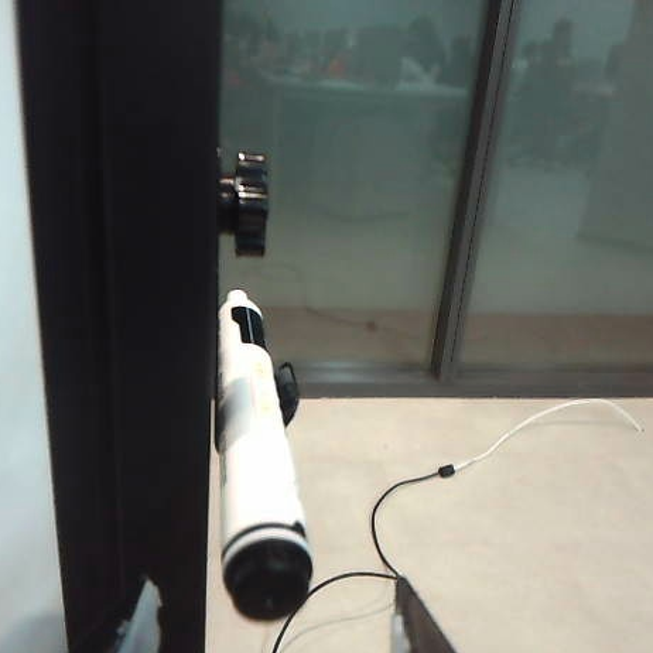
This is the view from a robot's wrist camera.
Tell me the distance from the viewpoint to the marker pen at pixel 256,468. Use inches. Roughly is fine. Just the number. 5
